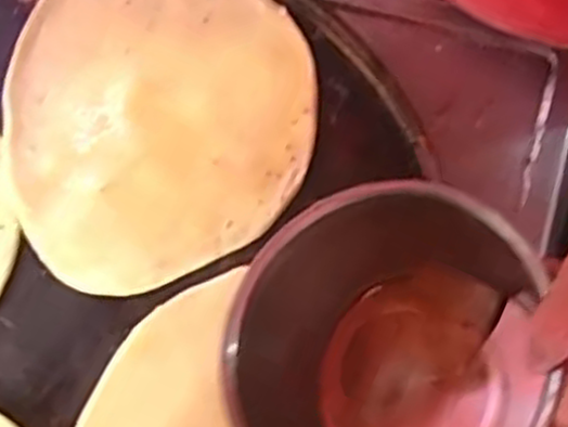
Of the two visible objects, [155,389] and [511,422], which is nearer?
[511,422]

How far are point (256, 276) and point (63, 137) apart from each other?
10.03 inches

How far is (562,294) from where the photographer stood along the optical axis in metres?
0.316

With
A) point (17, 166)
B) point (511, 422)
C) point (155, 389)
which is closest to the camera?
point (511, 422)

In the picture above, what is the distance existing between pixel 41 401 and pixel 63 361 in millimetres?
29

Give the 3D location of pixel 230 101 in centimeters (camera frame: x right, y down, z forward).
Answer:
(-3.7, -8.0, 58.3)

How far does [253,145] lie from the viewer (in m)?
0.572

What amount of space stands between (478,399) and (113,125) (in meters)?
0.319

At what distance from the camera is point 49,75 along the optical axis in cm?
60.8

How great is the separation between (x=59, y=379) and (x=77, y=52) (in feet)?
0.770

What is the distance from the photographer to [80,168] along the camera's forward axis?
1.927ft

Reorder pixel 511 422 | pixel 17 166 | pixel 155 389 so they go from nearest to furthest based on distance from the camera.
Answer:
pixel 511 422, pixel 155 389, pixel 17 166

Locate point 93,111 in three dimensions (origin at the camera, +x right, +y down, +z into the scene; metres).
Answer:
(-0.135, -0.074, 0.595)

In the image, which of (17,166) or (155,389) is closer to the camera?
(155,389)

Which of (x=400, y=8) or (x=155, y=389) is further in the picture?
(x=400, y=8)

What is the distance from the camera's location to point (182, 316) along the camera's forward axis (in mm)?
553

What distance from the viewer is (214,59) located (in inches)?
23.31

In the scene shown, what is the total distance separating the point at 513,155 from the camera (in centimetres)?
58.6

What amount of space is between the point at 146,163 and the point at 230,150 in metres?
0.060

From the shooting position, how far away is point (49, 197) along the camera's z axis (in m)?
0.587

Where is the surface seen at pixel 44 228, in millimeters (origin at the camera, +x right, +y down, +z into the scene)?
(-165, 10, 583)

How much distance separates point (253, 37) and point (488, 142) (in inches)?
7.47

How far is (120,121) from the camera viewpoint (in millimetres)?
590
